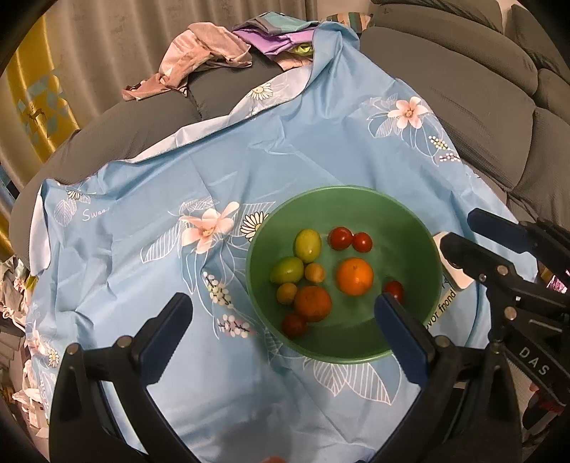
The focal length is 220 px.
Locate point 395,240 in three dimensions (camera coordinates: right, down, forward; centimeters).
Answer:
(14.3, 1.0, 26.1)

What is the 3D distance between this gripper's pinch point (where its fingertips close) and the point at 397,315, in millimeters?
69

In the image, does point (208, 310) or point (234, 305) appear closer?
point (234, 305)

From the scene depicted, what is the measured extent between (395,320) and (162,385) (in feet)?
0.964

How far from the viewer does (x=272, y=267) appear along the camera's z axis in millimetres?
267

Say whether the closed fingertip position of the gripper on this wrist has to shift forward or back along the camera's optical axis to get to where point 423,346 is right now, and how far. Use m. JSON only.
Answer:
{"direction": "back", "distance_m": 0.069}

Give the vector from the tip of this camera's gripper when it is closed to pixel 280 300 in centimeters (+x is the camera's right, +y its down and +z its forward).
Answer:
(-0.6, 4.4, 11.7)

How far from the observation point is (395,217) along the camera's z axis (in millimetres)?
249

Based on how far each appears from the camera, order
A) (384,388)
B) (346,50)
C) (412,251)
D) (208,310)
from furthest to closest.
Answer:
(346,50)
(208,310)
(412,251)
(384,388)

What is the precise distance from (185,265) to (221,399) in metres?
0.186

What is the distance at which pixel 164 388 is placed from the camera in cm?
20.0

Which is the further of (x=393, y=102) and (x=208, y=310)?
(x=393, y=102)

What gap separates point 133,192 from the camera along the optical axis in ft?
1.451

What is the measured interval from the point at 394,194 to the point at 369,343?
0.879ft

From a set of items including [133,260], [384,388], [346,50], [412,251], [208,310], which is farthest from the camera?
[346,50]

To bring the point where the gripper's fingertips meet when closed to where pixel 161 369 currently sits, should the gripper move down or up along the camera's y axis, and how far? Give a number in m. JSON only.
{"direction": "down", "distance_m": 0.021}

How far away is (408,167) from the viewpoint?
1.335ft

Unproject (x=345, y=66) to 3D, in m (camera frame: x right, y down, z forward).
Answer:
(0.176, -0.497, 0.495)

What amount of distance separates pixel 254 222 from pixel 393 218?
0.206 meters

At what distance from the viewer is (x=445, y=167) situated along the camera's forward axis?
1.231 ft

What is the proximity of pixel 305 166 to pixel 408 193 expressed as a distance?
0.683 ft

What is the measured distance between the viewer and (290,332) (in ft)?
0.687

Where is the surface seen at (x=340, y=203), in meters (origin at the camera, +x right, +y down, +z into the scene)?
(0.070, -0.039, 0.279)

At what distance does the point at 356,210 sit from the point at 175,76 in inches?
21.39

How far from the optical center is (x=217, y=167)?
0.433m

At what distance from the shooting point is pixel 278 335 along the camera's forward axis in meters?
0.168
